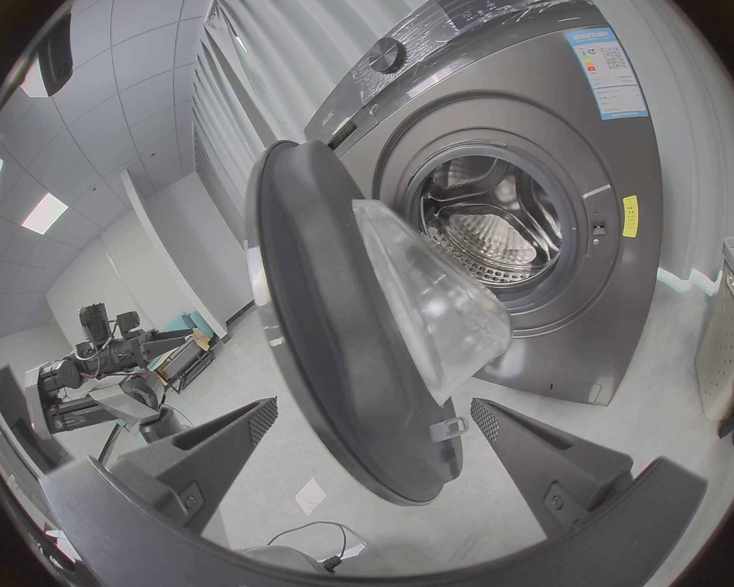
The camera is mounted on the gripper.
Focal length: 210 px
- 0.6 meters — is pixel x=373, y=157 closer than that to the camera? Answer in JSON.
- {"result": true}
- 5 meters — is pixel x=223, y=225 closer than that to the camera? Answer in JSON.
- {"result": true}
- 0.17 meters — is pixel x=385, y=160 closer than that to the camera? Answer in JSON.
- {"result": false}
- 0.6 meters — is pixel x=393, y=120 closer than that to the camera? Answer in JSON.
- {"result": true}
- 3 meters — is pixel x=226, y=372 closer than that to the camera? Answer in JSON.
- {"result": true}
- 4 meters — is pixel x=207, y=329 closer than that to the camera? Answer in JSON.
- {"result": true}
